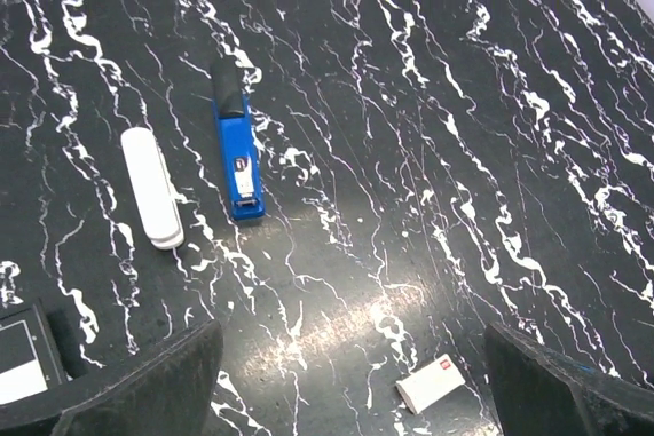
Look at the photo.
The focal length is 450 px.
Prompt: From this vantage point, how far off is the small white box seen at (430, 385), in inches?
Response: 16.0 inches.

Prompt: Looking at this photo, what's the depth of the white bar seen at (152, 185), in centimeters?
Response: 39.6 centimeters.

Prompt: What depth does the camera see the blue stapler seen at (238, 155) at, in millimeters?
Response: 422 millimeters.

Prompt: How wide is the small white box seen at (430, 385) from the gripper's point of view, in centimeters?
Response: 3.0 centimeters.

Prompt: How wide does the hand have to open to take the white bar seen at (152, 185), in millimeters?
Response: 32 millimeters.

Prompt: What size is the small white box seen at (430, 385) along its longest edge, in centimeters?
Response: 5.7 centimeters.

